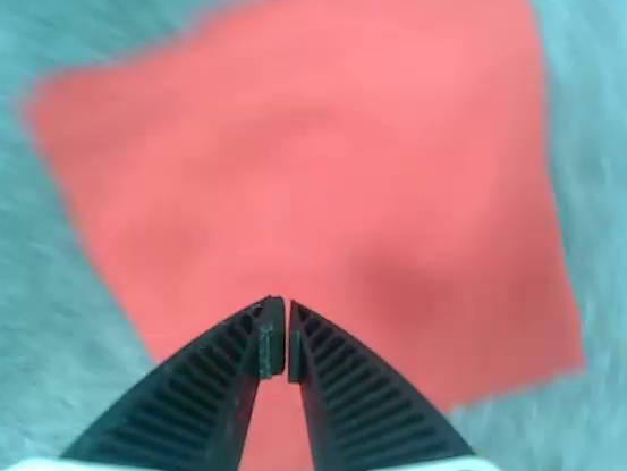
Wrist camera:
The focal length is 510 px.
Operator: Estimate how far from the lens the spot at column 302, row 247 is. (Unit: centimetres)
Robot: 19 centimetres
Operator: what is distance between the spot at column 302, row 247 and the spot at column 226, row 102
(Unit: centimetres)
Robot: 6 centimetres
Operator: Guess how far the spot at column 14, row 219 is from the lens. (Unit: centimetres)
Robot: 18 centimetres
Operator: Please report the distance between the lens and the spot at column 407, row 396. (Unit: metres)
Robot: 0.10 metres
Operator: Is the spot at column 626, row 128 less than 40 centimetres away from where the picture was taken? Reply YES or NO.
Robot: YES
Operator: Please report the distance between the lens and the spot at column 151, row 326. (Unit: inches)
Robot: 8 inches
